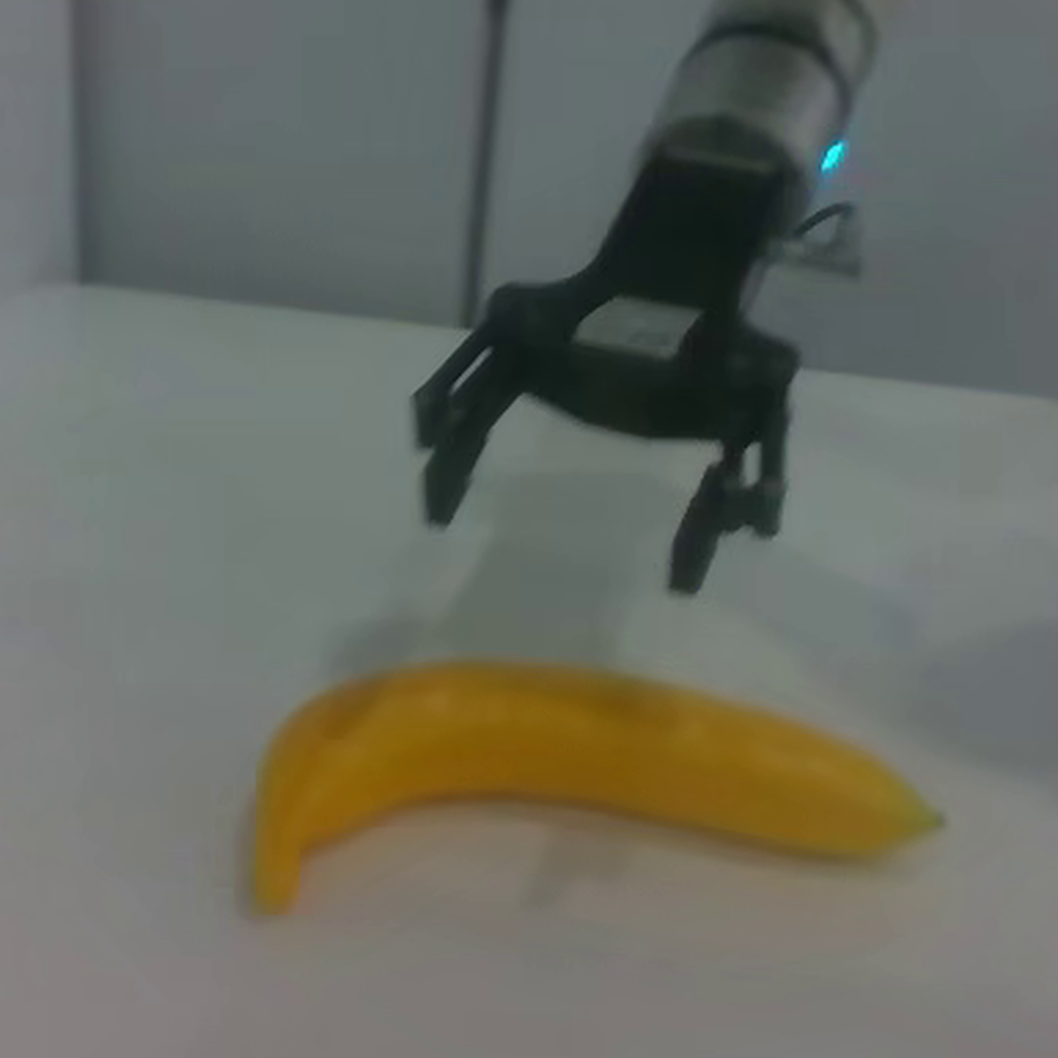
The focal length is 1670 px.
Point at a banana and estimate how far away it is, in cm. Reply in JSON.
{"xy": [647, 748], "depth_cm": 48.9}
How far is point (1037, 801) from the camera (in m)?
0.51
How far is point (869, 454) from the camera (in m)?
0.78
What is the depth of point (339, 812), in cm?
48.1
